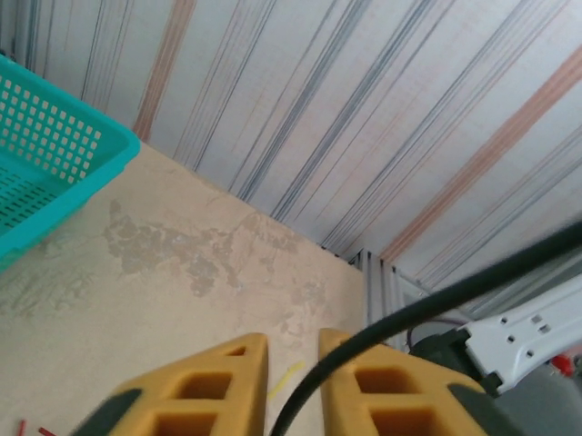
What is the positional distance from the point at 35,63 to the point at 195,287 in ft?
1.72

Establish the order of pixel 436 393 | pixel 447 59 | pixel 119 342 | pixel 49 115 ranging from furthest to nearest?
pixel 447 59, pixel 49 115, pixel 119 342, pixel 436 393

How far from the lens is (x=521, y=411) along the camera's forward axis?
22.96 inches

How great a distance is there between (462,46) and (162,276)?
51.0cm

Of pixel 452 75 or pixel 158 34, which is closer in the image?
pixel 452 75

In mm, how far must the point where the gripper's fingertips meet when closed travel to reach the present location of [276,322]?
379

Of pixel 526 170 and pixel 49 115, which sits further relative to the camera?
pixel 526 170

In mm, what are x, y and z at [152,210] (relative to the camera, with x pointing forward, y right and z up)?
(486, -185, 7)

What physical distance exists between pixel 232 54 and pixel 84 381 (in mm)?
480

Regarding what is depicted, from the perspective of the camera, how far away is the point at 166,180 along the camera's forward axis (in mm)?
546

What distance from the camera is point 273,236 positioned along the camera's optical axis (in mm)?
582

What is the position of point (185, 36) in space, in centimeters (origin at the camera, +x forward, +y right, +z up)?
(55.5, -16.0, 28.2)

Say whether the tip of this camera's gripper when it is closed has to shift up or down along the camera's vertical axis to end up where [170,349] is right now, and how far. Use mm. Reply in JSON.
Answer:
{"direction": "down", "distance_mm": 102}

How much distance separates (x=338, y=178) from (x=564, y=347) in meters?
0.40

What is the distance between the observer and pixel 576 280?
1.109 ft

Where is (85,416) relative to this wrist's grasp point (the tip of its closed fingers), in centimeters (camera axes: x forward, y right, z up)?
(19.1, -16.5, -12.9)

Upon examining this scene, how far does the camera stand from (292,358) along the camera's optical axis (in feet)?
1.41

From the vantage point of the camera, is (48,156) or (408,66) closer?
(48,156)

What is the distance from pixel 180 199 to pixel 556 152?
22.98 inches

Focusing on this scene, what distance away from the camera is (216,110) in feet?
1.99

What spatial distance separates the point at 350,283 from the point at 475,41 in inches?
16.00

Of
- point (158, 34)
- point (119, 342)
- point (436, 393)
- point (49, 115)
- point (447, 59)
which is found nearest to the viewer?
point (436, 393)

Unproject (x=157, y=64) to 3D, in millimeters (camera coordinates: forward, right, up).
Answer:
(584, -215, 252)

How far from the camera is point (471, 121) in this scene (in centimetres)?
54.5

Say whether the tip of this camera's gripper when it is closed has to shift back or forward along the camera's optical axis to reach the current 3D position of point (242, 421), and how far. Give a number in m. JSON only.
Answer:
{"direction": "back", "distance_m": 0.039}

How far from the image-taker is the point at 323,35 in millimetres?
521

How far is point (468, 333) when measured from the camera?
0.36 m
